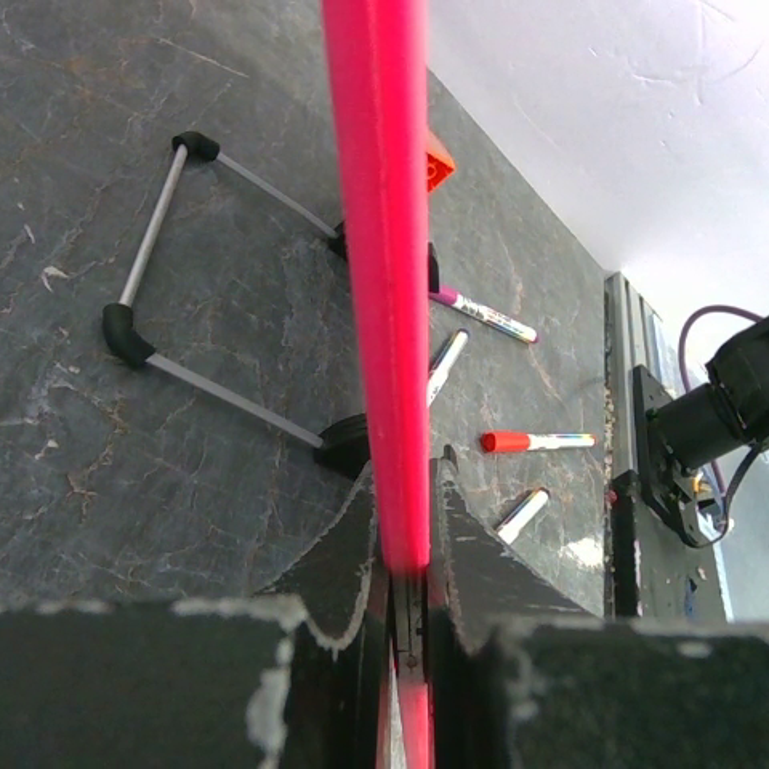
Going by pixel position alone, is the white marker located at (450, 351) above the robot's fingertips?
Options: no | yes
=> yes
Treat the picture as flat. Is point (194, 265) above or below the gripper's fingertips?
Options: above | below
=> above
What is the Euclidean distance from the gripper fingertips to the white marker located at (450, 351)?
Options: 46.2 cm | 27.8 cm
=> 27.8 cm
